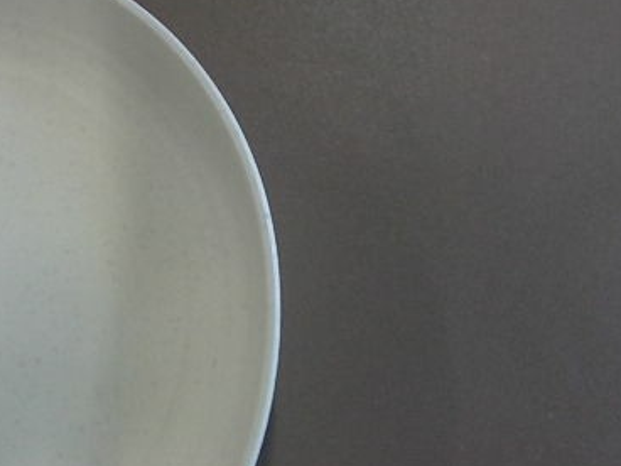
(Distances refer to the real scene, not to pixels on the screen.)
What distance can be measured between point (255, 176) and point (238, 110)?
3.2 centimetres

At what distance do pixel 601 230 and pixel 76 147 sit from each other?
0.146 meters

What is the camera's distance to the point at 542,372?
8.24 inches

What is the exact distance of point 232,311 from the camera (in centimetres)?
20.2

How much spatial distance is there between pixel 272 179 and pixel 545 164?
7.4 centimetres

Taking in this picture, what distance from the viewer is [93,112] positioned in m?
0.219

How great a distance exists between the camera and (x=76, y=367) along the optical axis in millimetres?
209

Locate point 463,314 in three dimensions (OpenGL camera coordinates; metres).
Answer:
(0.040, -0.021, -0.212)

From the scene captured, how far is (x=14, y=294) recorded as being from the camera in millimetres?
213

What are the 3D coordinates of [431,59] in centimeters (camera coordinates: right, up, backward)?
(3.4, 4.9, -22.4)

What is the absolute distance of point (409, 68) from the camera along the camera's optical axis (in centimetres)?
22.4

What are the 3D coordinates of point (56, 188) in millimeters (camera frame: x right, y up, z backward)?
(-73, 13, -217)

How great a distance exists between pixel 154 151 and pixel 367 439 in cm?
9.6

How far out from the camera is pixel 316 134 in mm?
221

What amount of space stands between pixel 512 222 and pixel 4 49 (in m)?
0.152

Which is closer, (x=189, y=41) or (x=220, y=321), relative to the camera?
(x=220, y=321)

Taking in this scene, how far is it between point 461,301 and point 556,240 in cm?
3.0

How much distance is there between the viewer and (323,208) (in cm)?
21.7

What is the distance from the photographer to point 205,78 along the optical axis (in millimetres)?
206
